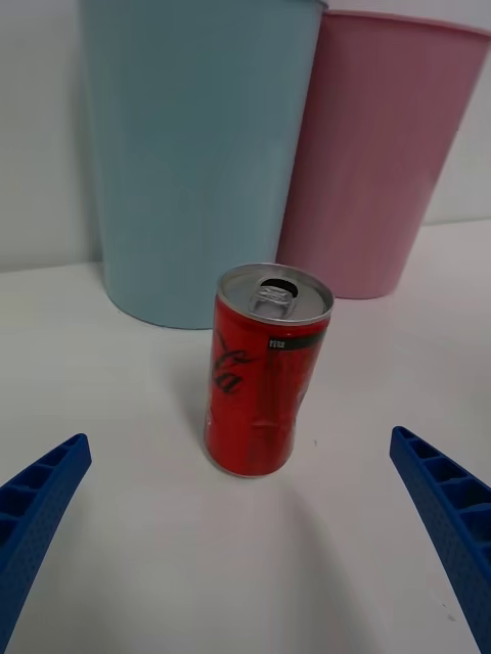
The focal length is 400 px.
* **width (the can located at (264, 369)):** 4.6 cm
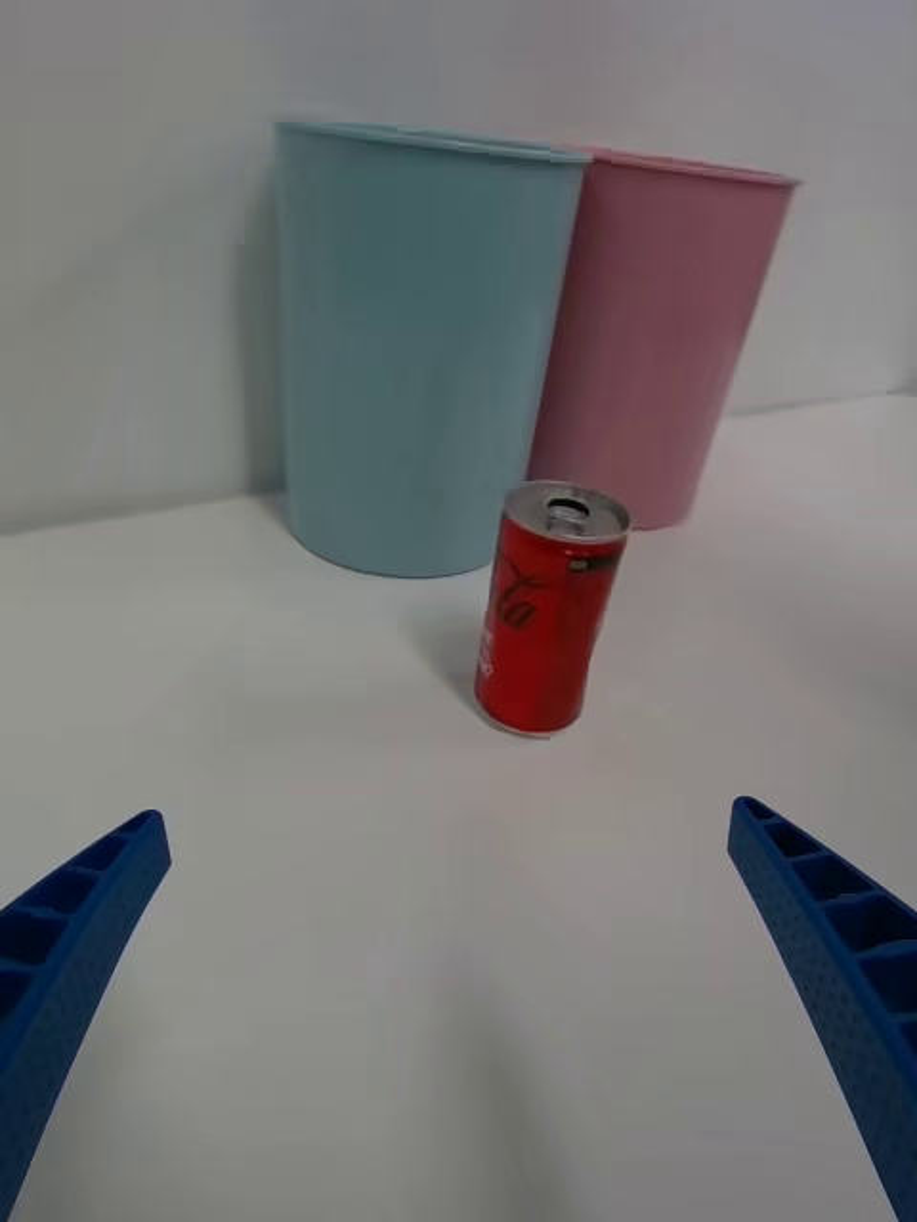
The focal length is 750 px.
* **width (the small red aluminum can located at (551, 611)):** 4.6 cm
